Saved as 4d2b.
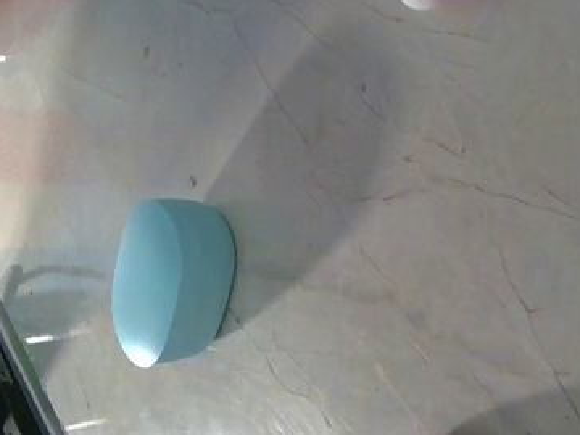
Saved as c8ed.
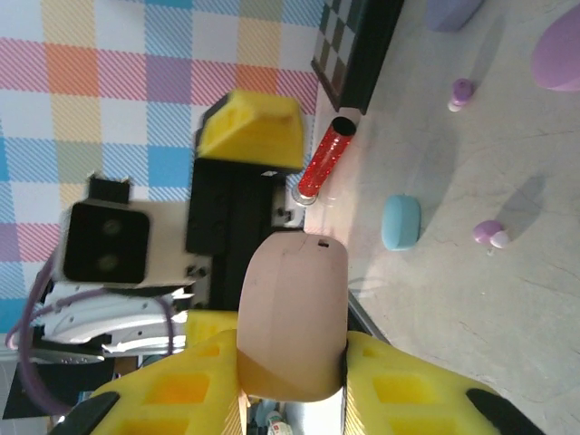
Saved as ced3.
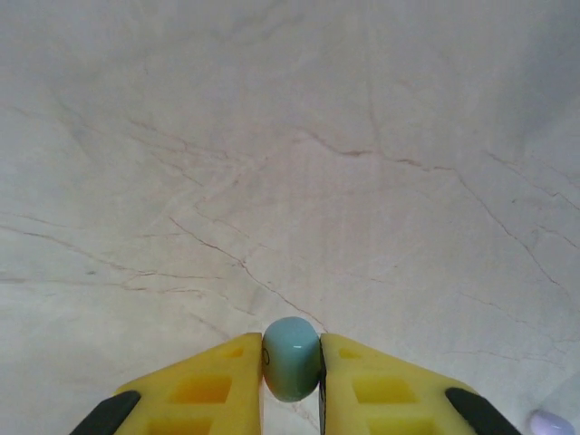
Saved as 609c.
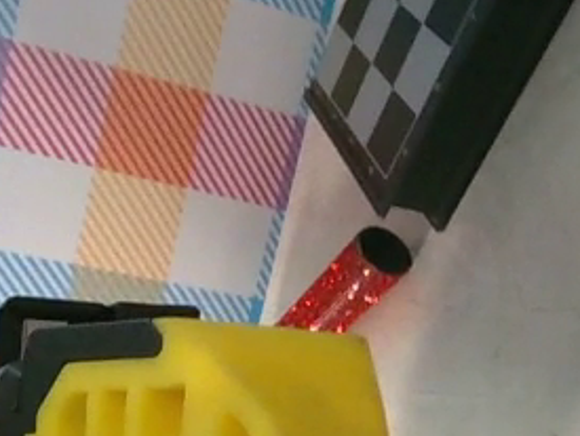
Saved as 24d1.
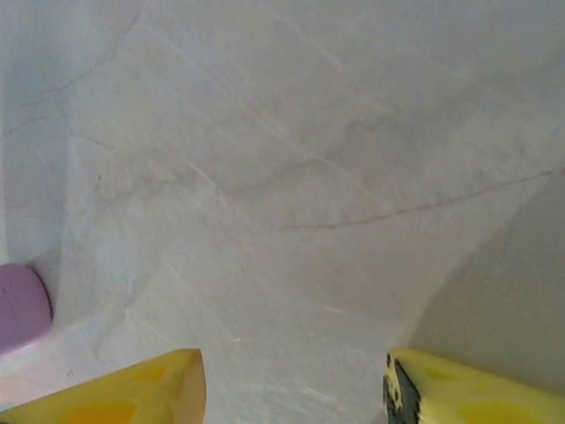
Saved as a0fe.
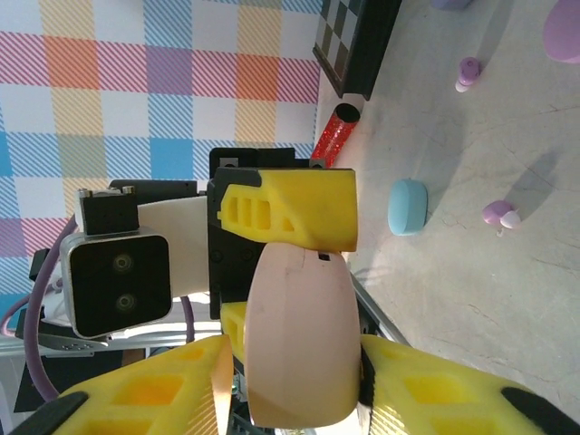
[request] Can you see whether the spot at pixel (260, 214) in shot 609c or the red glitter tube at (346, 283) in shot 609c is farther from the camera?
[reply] Ranking the spot at pixel (260, 214) in shot 609c and the red glitter tube at (346, 283) in shot 609c by depth, the farther comes out as the spot at pixel (260, 214) in shot 609c.
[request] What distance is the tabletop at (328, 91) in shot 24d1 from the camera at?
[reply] Relative to the camera, the tabletop at (328, 91) in shot 24d1 sits at a depth of 0.089 m.
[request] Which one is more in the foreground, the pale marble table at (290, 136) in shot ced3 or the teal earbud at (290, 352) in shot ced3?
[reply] Of the teal earbud at (290, 352) in shot ced3 and the pale marble table at (290, 136) in shot ced3, the one nearer the lens is the teal earbud.
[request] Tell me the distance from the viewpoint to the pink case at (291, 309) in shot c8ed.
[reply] Measured from the camera, the pink case at (291, 309) in shot c8ed is 0.085 m away.
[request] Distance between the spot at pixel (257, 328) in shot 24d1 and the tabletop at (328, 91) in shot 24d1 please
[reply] The segment joining the spot at pixel (257, 328) in shot 24d1 and the tabletop at (328, 91) in shot 24d1 has a length of 0.062 m.
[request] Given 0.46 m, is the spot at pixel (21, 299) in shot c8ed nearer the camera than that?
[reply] no
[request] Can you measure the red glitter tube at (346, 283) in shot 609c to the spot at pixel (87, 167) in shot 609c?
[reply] The actual distance between the red glitter tube at (346, 283) in shot 609c and the spot at pixel (87, 167) in shot 609c is close to 0.297 m.
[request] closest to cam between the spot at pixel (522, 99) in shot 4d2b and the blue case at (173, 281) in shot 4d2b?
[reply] Looking at the spot at pixel (522, 99) in shot 4d2b and the blue case at (173, 281) in shot 4d2b, what sits nearer the lens is the spot at pixel (522, 99) in shot 4d2b.
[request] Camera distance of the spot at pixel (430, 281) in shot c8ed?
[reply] The estimated depth of the spot at pixel (430, 281) in shot c8ed from the camera is 0.350 m.
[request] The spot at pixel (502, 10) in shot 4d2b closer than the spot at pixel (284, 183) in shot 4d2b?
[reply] yes
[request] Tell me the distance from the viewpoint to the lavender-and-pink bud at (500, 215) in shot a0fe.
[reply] From the look of it, the lavender-and-pink bud at (500, 215) in shot a0fe is 0.258 m from the camera.
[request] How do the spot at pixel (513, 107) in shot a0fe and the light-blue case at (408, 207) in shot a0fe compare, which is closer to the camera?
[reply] In the depth comparison of the spot at pixel (513, 107) in shot a0fe and the light-blue case at (408, 207) in shot a0fe, the closer one is the spot at pixel (513, 107) in shot a0fe.
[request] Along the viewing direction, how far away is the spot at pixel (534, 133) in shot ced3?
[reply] The spot at pixel (534, 133) in shot ced3 lies at roughly 0.154 m from the camera.
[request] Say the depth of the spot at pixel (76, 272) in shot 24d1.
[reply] The spot at pixel (76, 272) in shot 24d1 has a depth from the camera of 0.182 m.
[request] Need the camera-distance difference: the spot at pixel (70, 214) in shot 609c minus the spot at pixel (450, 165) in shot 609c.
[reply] From the camera, the spot at pixel (70, 214) in shot 609c is more distant than the spot at pixel (450, 165) in shot 609c by 0.235 m.
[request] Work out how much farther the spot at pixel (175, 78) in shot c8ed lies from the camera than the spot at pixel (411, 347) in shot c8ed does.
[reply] The depth of the spot at pixel (175, 78) in shot c8ed minus the depth of the spot at pixel (411, 347) in shot c8ed comes out to 0.330 m.
